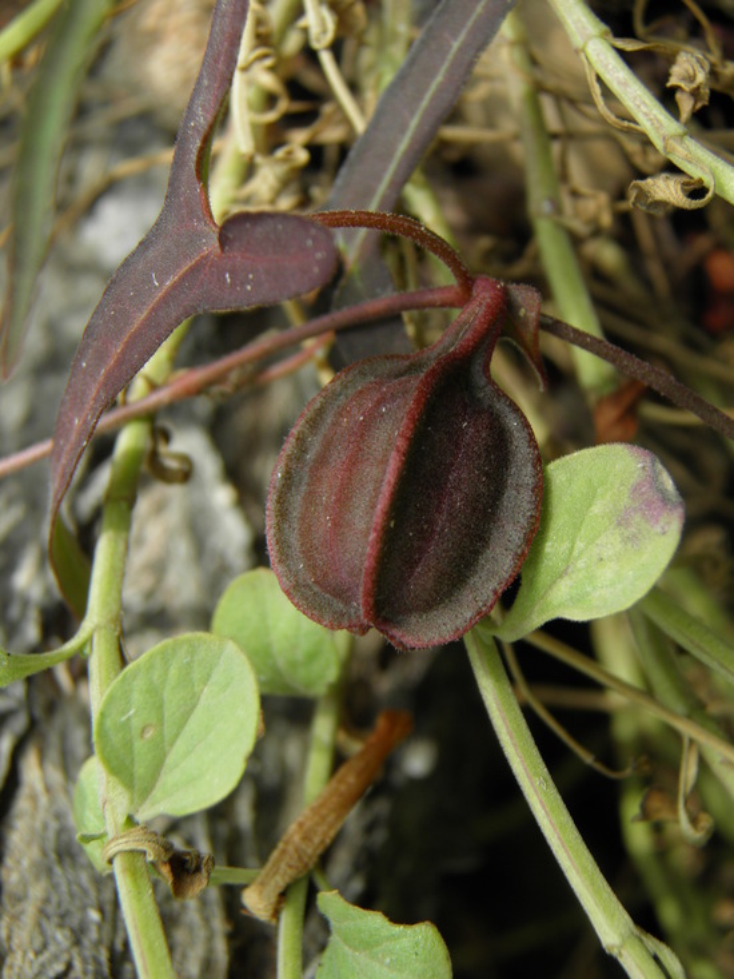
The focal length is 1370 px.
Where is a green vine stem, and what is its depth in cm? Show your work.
Pixel: (111, 667)
Endpoints: (143, 976), (148, 362)
Apparent size = √((148 - 143)² + (976 - 362)²) = 614 px
Real size ≈ 4.8 cm
Distance from the camera = focal length × real size / apparent size = 1370 × 4.8 / 614 = 10.7 cm
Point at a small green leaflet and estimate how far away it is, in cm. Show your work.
Pixel: (597, 537)
Endpoints: (517, 639), (655, 457)
Apparent size = √((655 - 517)² + (639 - 457)²) = 228 px
Real size ≈ 1.6 cm
Distance from the camera = focal length × real size / apparent size = 1370 × 1.6 / 228 = 9.6 cm
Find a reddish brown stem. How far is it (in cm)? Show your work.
Pixel: (324, 818)
Endpoints: (250, 911), (405, 713)
Apparent size = √((405 - 250)² + (911 - 713)²) = 251 px
Real size ≈ 2.1 cm
Distance from the camera = focal length × real size / apparent size = 1370 × 2.1 / 251 = 11.5 cm
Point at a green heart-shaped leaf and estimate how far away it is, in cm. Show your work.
Pixel: (179, 724)
Endpoints: (136, 818), (220, 637)
Apparent size = √((220 - 136)² + (818 - 637)²) = 200 px
Real size ≈ 1.4 cm
Distance from the camera = focal length × real size / apparent size = 1370 × 1.4 / 200 = 9.6 cm
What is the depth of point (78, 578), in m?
0.117
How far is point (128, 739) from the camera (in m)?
0.099
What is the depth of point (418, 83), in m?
0.114
